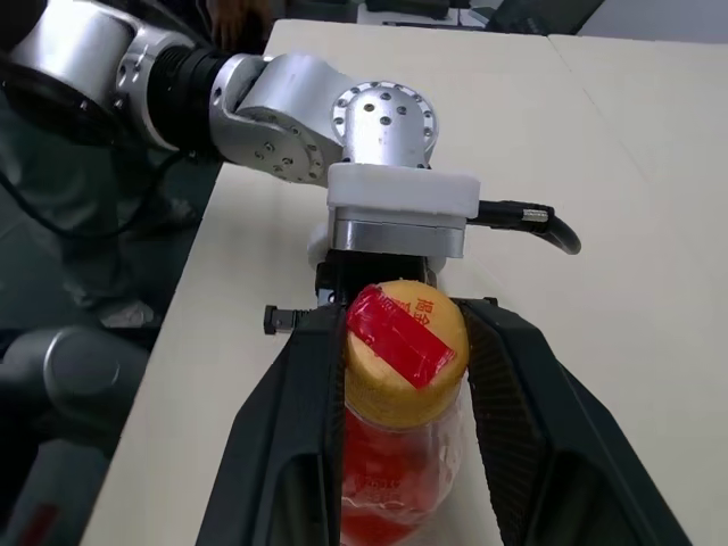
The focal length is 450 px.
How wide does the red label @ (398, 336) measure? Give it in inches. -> 0.5 in.
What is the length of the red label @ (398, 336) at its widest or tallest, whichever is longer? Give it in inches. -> 0.9 in.
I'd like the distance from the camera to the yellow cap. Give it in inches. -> 3.5 in.
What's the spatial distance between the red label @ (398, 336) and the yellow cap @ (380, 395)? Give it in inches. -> 0.5 in.
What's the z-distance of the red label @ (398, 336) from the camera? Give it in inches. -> 3.5 in.
